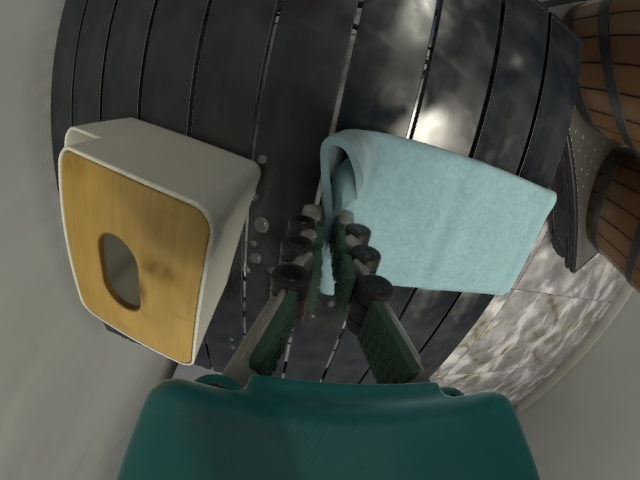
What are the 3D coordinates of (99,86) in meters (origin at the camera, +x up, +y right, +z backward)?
(0.148, -0.213, -0.142)

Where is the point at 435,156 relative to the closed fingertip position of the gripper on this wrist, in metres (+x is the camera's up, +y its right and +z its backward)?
(0.058, 0.080, -0.013)

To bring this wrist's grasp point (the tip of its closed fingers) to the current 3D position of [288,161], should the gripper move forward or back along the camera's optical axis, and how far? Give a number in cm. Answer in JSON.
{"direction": "forward", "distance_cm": 3.4}

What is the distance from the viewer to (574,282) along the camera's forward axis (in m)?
0.77

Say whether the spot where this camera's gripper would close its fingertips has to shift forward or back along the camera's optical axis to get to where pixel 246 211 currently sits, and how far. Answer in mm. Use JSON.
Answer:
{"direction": "forward", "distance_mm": 41}

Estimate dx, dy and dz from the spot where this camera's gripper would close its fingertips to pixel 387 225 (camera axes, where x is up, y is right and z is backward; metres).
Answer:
(0.009, 0.050, -0.047)

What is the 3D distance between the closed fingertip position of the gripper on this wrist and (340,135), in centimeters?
5.8

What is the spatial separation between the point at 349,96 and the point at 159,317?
7.81 inches

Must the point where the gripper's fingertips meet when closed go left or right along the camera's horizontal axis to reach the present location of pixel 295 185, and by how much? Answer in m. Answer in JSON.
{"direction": "left", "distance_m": 0.023}

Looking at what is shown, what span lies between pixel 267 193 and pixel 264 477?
19.0cm

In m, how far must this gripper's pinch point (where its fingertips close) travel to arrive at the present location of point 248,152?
0.09

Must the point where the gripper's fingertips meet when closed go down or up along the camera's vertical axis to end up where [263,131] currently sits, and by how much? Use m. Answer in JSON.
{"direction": "up", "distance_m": 0.078}

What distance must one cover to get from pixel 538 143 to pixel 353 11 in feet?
0.64

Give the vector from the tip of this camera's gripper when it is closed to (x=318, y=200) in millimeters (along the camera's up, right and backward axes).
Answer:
(100, -8, -499)

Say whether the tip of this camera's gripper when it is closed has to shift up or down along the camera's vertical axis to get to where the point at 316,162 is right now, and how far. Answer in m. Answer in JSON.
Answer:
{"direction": "up", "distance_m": 0.055}

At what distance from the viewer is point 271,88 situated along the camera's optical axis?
0.16m

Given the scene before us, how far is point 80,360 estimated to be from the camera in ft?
0.85

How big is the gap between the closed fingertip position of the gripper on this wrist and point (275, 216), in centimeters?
7.2

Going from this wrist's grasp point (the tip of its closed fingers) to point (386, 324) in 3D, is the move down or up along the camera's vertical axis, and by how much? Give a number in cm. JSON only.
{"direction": "down", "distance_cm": 3.1}

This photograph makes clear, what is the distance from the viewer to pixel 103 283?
4.95 inches
